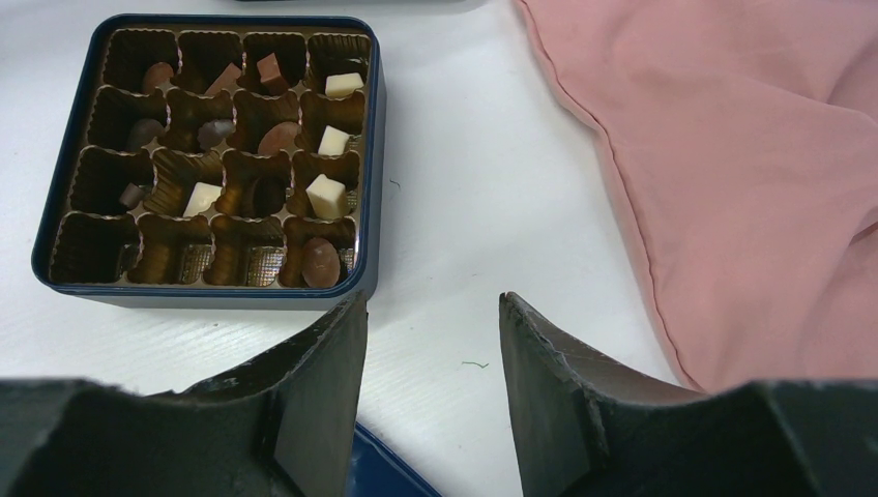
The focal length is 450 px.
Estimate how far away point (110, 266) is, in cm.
28.7
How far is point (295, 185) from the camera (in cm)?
27.4
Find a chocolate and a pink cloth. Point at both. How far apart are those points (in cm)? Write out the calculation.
Chocolate: pixel (321, 263), depth: about 27.8 cm
Pink cloth: pixel (721, 88), depth: about 30.2 cm
Gap in the image plane: about 29.1 cm
Depth gap = 30.2 - 27.8 = 2.4 cm
Distance = sqrt(gap in the image plane^2 + depth gap^2) = sqrt(29.1^2 + 2.4^2) = 29.2 cm
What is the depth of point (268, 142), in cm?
30.5
